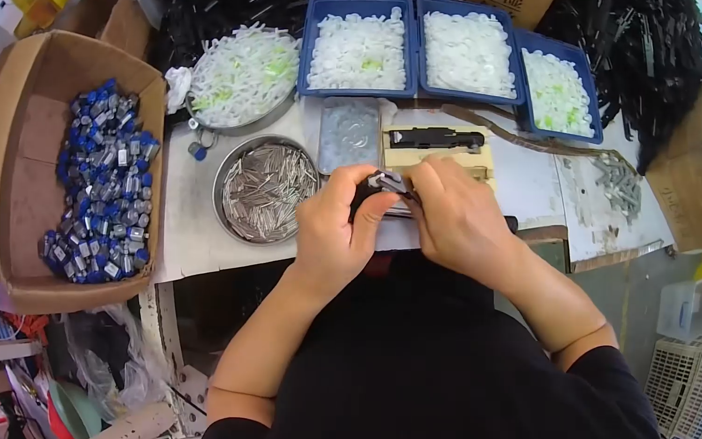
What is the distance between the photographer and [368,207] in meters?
0.22

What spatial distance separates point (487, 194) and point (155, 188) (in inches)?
16.14

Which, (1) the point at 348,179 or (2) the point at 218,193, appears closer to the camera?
(1) the point at 348,179

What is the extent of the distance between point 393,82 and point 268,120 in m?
0.17

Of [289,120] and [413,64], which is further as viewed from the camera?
[289,120]

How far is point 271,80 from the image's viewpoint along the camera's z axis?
341 mm

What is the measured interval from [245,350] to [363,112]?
318mm

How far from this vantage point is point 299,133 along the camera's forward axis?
371mm

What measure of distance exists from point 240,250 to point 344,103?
9.08 inches

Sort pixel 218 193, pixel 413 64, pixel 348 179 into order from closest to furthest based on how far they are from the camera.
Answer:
pixel 348 179
pixel 413 64
pixel 218 193

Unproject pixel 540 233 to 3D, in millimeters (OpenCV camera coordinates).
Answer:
(255, 22, 327)

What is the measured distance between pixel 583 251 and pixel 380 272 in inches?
27.79

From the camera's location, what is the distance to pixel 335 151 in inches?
13.68

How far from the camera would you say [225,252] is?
34.2 centimetres

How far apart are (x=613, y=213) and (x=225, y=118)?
0.61 meters

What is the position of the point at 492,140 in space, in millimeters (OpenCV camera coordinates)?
(193, -108, 349)

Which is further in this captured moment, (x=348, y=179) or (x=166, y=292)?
(x=166, y=292)

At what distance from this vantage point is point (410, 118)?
1.158ft

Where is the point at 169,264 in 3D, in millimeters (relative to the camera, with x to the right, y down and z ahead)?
(-258, 66, 346)

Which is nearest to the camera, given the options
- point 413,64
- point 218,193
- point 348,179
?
point 348,179

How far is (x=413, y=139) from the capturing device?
0.33m

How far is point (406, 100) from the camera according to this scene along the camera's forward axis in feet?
1.20

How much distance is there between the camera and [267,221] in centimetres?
34.3
